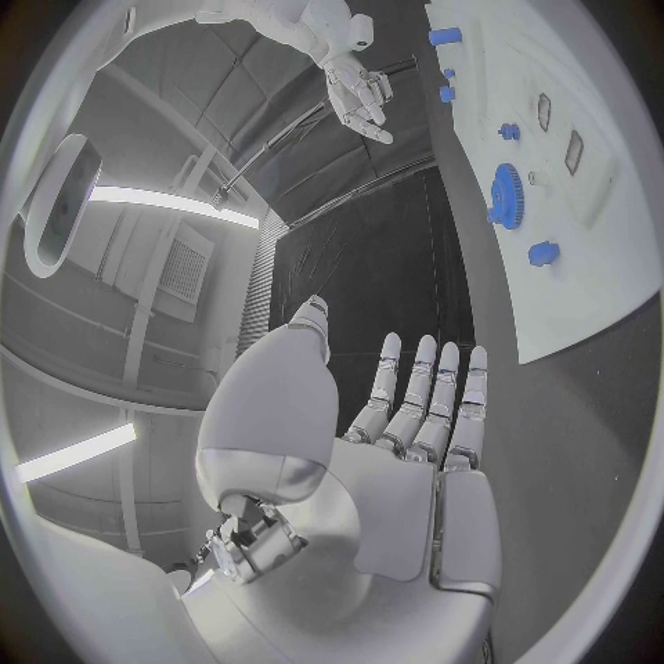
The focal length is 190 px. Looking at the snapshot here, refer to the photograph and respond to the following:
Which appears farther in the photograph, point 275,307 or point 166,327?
point 166,327

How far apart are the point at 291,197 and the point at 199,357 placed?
6.039 feet

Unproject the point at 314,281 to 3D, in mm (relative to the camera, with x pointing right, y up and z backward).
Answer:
(-123, 265, -1175)

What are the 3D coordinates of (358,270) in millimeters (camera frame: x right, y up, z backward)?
(131, 268, -971)

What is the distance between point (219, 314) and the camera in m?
2.055

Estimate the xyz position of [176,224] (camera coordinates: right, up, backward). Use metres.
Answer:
(-1.568, 0.868, -1.379)

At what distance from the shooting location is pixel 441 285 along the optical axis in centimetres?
68.8

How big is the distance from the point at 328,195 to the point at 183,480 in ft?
8.744

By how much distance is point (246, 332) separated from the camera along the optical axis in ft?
5.498

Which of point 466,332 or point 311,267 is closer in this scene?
point 466,332

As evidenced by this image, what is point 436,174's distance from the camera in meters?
0.745

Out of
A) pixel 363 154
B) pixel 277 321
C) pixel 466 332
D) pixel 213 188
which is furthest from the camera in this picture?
pixel 213 188

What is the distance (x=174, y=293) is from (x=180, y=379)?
0.805 meters

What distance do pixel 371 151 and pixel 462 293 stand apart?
0.899m

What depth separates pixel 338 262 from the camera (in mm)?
1071

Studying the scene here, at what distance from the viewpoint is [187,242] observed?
175.5cm

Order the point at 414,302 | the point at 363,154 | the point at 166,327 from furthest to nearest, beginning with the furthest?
the point at 166,327
the point at 363,154
the point at 414,302

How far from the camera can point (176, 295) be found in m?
1.729

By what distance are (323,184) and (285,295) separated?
2.283 ft

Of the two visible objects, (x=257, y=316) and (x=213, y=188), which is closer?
(x=257, y=316)

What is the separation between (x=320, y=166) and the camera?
1.065 meters

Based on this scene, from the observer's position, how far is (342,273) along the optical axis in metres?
1.040

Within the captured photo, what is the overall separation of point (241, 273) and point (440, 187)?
2.086 meters
